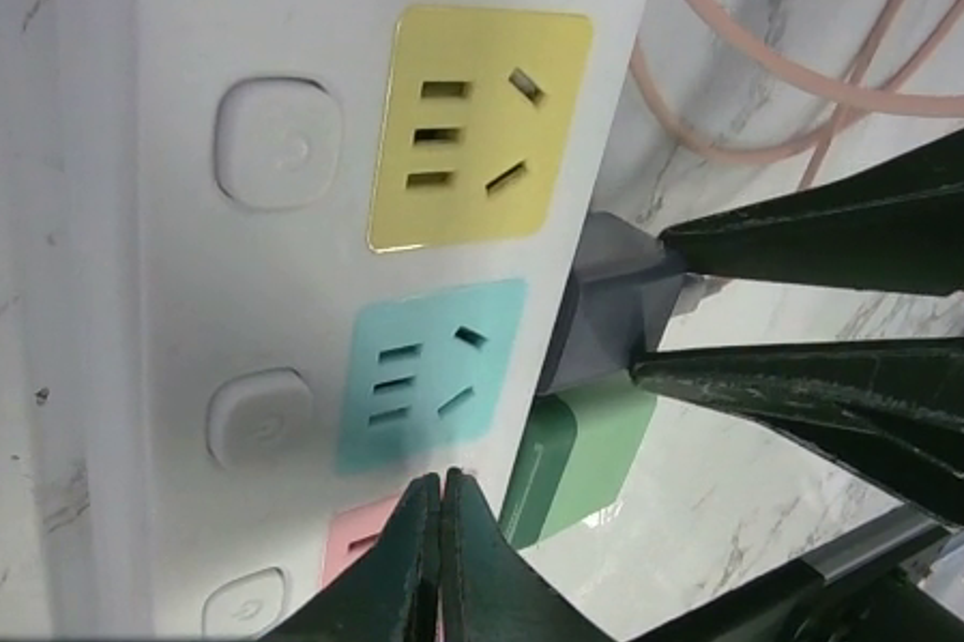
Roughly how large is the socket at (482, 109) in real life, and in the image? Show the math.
True size ≈ 3.3 cm
Edge pixels: (463, 241), (497, 11)
Size in pixels = √((497 - 463)² + (241 - 11)²) = 232 px
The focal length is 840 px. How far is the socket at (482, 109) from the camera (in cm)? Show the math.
Distance from the camera = focal length × true size / size in pixels = 840 × 3.3 / 232 = 11.9 cm
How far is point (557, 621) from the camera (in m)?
0.084
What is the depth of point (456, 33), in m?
0.108
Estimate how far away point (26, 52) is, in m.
0.108
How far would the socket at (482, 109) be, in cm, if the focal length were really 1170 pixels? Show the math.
Distance from the camera = focal length × true size / size in pixels = 1170 × 3.3 / 232 = 16.6 cm
